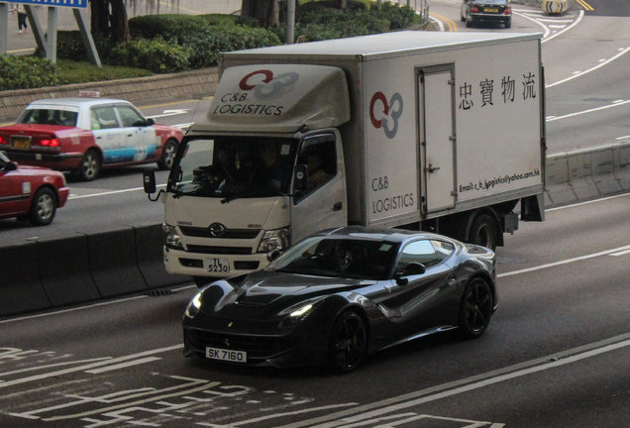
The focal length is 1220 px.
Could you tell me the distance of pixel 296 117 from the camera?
596 inches

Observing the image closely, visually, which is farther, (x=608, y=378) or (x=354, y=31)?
(x=354, y=31)

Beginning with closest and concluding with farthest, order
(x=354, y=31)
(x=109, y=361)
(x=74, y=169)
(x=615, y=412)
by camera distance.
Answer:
1. (x=615, y=412)
2. (x=109, y=361)
3. (x=74, y=169)
4. (x=354, y=31)

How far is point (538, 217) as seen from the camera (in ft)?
65.8

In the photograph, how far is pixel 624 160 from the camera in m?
27.1

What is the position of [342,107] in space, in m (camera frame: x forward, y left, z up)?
(15.43, -0.34, 1.35)

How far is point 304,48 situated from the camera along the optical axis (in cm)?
1656

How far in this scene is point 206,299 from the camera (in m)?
12.2

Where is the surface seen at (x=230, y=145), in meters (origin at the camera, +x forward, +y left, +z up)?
(15.14, 1.05, 0.85)

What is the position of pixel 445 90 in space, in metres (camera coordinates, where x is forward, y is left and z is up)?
(17.23, -1.84, 1.74)

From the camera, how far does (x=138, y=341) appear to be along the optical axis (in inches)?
534

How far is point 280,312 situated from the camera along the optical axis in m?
11.6

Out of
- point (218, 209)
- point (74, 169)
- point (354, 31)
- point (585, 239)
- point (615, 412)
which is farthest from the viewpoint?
point (354, 31)

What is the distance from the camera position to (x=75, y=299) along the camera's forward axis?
1587cm

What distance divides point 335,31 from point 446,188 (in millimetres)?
34245

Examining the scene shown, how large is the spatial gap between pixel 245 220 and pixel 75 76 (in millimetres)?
25376

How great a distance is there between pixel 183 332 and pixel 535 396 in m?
3.49

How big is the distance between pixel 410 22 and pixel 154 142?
1348 inches

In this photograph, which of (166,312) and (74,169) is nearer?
(166,312)

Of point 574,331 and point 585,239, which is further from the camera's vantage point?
point 585,239

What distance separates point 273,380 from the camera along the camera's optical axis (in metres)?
11.6

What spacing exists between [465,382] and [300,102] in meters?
4.97

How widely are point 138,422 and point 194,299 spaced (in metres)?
2.50
